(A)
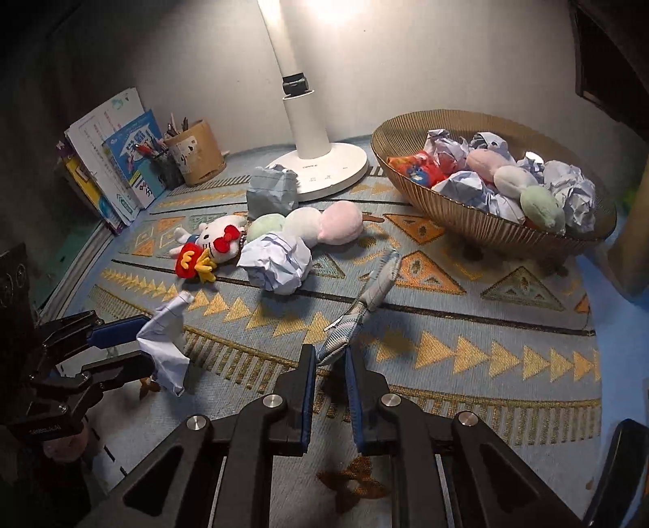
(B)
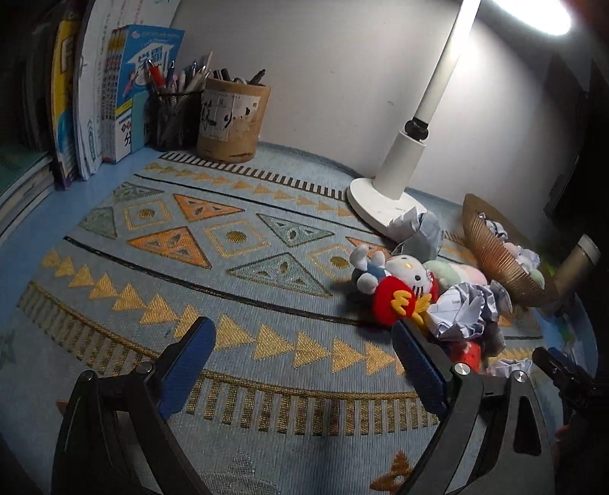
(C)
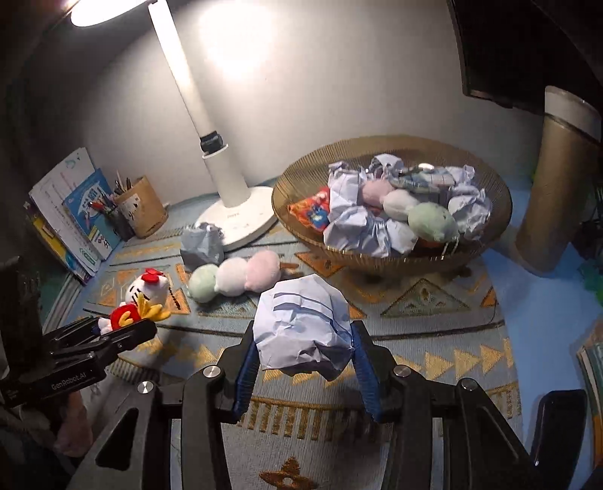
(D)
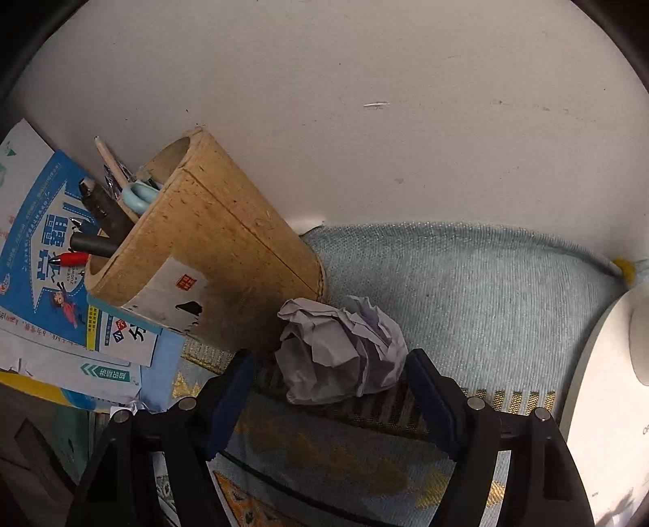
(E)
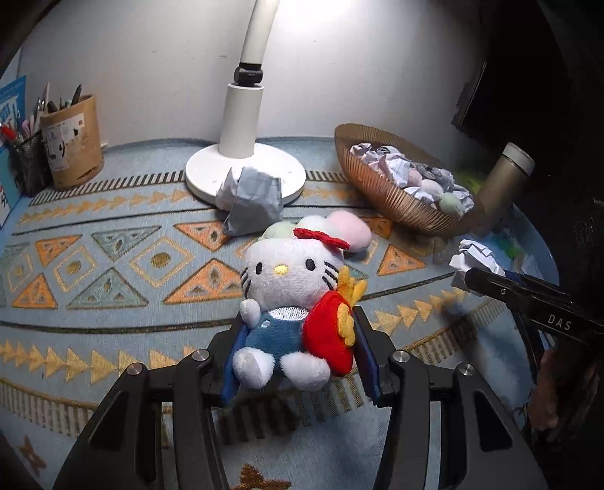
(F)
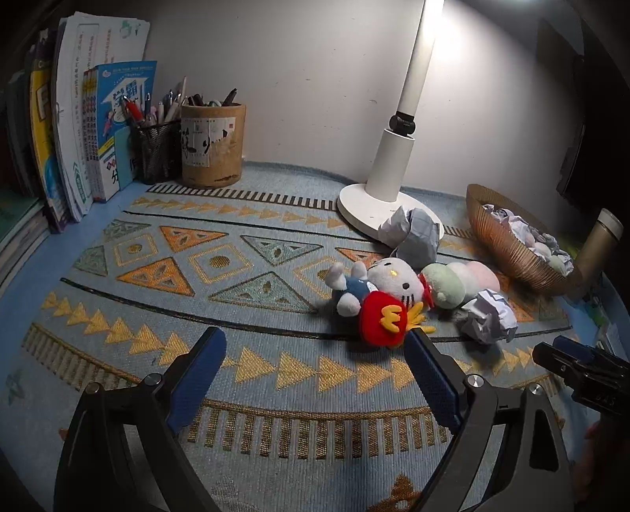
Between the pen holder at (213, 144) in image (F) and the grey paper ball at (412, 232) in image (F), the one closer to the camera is the grey paper ball.
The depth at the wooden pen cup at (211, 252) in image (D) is 6.7 cm.
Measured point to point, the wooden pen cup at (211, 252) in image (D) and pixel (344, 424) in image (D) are 10.6 cm apart.
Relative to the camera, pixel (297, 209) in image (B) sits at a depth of 26.8 cm.
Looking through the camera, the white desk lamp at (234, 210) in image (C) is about 36.0 cm away.
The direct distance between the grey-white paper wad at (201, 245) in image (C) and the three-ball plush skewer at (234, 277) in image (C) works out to 7.2 cm.
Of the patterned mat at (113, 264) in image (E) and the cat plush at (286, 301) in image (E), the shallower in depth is the cat plush.
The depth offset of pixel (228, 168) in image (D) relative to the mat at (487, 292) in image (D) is -4.9 cm.
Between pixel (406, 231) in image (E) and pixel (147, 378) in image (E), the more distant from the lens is pixel (406, 231) in image (E).
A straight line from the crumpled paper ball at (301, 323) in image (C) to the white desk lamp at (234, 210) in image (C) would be 30.7 cm long.
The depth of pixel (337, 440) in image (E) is 11.7 cm.
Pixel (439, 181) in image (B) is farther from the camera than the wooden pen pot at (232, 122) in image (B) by 11.8 cm.
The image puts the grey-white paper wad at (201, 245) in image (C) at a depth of 26.8 cm.
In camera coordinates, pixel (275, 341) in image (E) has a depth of 8.8 cm.
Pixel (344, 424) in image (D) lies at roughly 11.8 cm from the camera.
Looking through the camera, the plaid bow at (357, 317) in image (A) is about 13.7 cm away.
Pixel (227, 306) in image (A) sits 21.7 cm from the camera.
